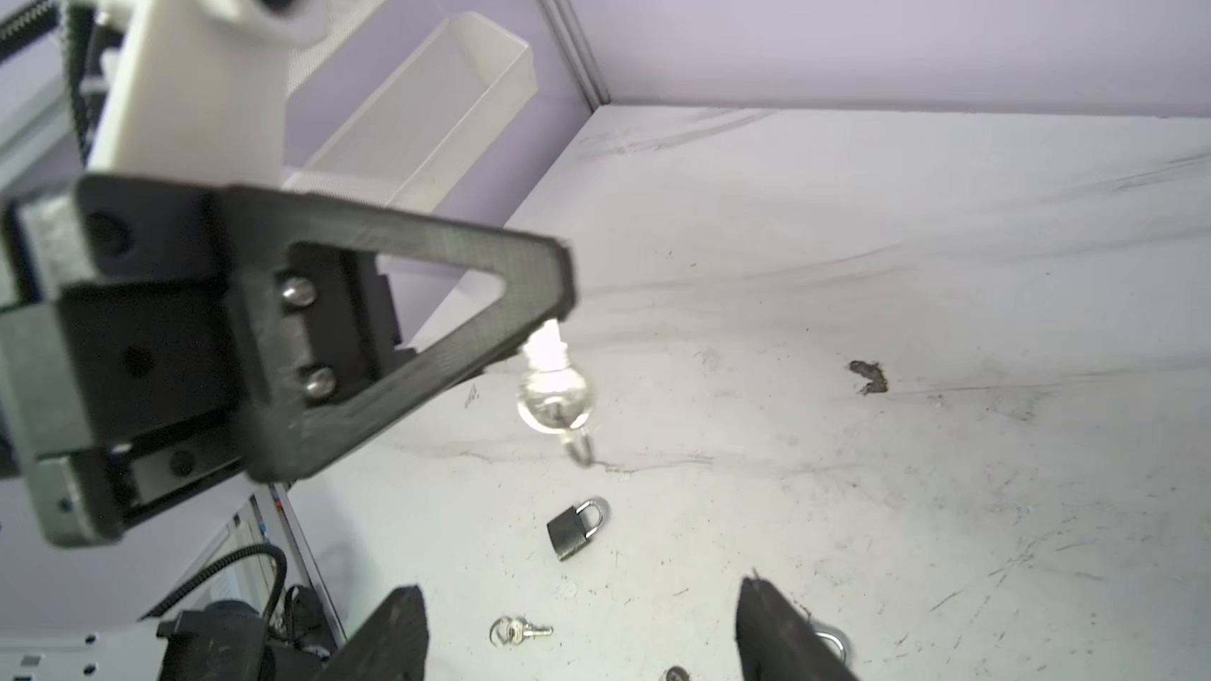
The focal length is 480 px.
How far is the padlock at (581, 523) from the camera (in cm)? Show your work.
Actual span ≈ 5.0 cm
Endpoints: (553, 544), (603, 507)
Apparent span = √((603 - 553)² + (544 - 507)²) = 62 px
Distance = focal length × actual span / apparent span = 480 × 5.0 / 62 = 38.7 cm
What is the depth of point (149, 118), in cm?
11.2
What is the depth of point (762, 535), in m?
0.34
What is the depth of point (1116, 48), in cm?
36.6
